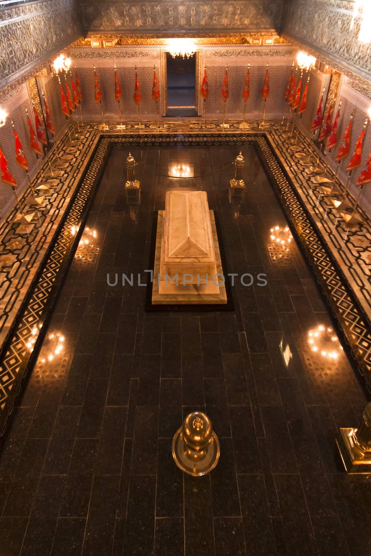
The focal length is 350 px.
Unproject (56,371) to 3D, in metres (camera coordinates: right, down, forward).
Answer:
(-1.32, 0.96, 3.55)

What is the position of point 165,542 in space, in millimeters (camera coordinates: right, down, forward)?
(-143, 1872, 2453)

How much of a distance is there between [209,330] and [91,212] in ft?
10.6

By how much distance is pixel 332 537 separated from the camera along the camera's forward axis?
2494 mm

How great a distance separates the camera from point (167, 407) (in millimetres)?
3258

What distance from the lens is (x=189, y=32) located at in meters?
8.35

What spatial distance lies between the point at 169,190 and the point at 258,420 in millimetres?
4274

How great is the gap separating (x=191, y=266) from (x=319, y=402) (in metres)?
2.03

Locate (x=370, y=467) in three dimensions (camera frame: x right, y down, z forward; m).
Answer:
(1.50, 1.53, 2.81)

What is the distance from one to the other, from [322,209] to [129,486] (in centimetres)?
521

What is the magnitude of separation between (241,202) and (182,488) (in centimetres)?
472

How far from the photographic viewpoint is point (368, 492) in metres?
2.72

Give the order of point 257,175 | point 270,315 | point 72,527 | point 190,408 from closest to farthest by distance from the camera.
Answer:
point 72,527 → point 190,408 → point 270,315 → point 257,175

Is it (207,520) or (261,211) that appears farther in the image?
(261,211)

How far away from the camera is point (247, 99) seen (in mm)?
9688

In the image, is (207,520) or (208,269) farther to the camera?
(208,269)

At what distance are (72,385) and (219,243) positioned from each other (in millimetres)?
2906

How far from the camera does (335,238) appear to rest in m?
5.32

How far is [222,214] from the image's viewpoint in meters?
5.89

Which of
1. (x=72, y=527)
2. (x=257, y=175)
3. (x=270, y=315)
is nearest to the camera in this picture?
(x=72, y=527)

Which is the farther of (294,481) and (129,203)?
(129,203)

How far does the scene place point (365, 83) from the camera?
450 cm

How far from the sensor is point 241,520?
256 cm
